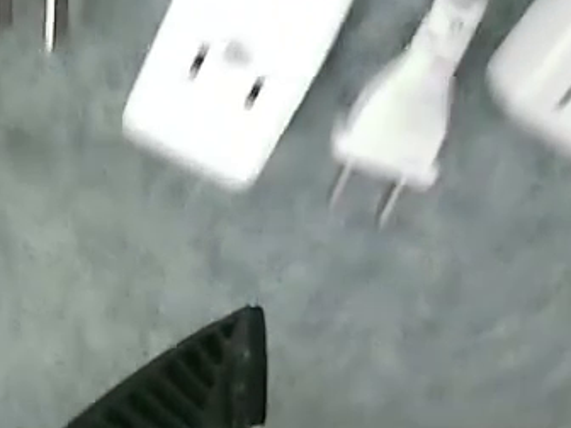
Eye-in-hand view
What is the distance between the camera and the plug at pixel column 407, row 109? The distance from the camera to the plug at pixel column 407, row 109 is 0.16 m.
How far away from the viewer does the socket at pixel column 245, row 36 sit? The distance from the camera to the socket at pixel column 245, row 36 is 0.15 m.
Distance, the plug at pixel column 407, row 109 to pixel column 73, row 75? A string stretched from the plug at pixel column 407, row 109 to pixel column 73, row 75 would measure 0.07 m.
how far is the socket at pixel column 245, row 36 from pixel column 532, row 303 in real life Straight-line distance, pixel column 532, row 303 to the socket at pixel column 245, row 36: 0.10 m.
